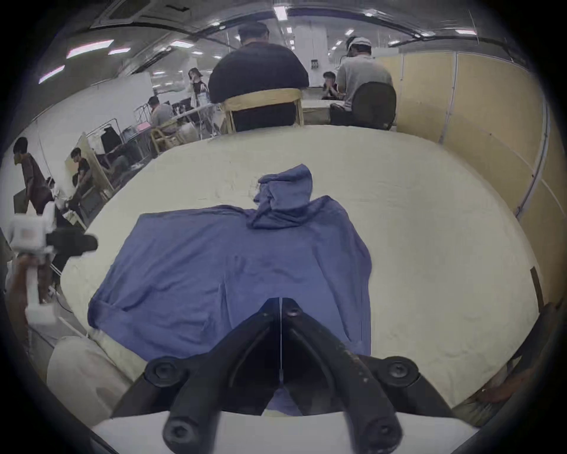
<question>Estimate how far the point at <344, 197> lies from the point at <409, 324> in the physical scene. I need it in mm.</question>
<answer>About 278 mm, straight-line.</answer>
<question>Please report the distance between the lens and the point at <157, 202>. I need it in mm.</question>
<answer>It's roughly 438 mm from the lens.</answer>
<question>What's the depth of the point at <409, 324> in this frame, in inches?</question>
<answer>Roughly 6.3 in.</answer>
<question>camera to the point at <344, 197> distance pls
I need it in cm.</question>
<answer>About 35.2 cm from the camera.</answer>
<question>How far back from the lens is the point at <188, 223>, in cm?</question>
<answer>Its depth is about 34.5 cm.</answer>
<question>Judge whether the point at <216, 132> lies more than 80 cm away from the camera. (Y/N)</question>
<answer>Y</answer>
